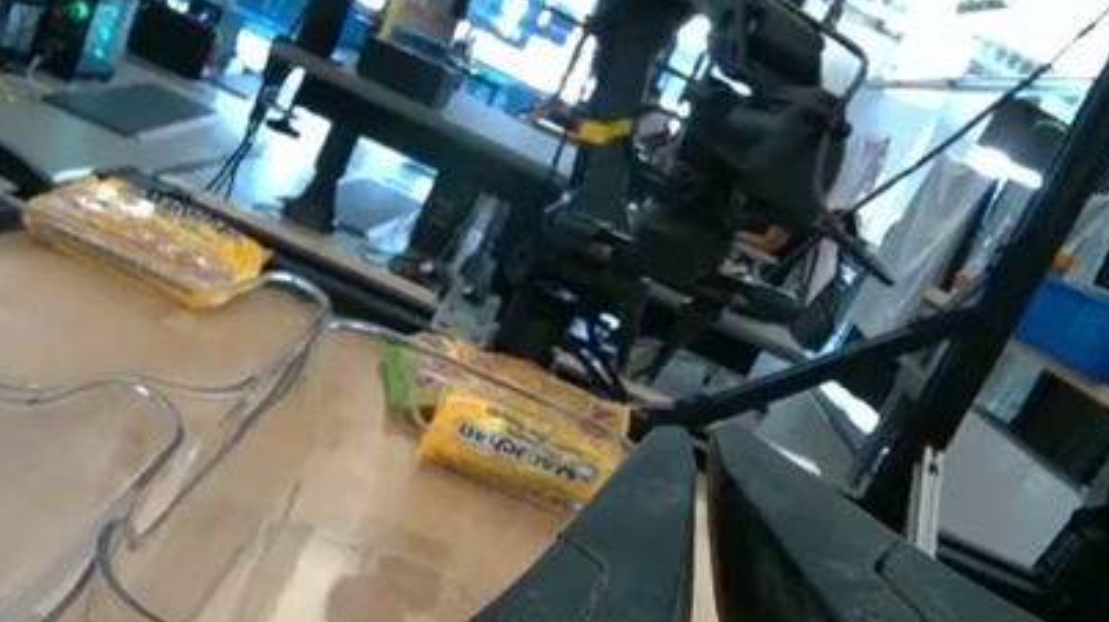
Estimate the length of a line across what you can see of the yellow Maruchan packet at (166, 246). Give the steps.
Real span: about 15.7 cm
Edges: (44, 193), (251, 283)
Span in the image = sqrt((251 - 44)^2 + (283 - 193)^2) = 226 px
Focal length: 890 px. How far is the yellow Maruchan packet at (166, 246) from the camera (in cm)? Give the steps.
Distance from the camera = focal length * real span / span in the image = 890 * 15.7 / 226 = 61.8 cm
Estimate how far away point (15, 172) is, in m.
0.64
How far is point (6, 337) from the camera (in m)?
0.46
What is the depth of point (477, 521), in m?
0.51
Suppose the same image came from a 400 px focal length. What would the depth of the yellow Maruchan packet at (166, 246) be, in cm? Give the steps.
Distance from the camera = focal length * real span / span in the image = 400 * 15.7 / 226 = 27.8 cm
